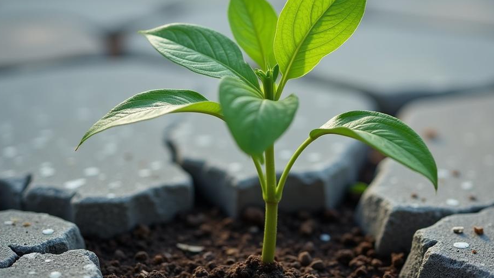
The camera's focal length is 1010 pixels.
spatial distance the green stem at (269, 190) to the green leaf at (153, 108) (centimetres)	5.4
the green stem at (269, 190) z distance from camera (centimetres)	37.4
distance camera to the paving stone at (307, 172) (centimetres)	46.8
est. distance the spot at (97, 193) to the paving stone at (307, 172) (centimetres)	9.7
